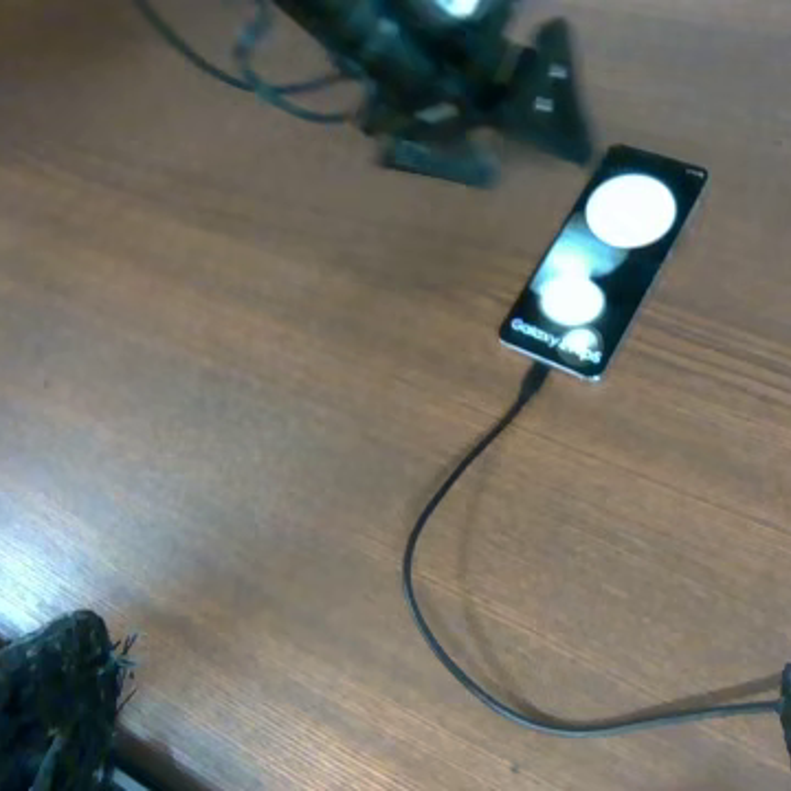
[INFO] approach-axis distance from the fingertips to the phone at (570, 317) (millimeters): 351
[INFO] lateral move to align with the phone at (570, 317) (millimeters; use signs: + is right): 66
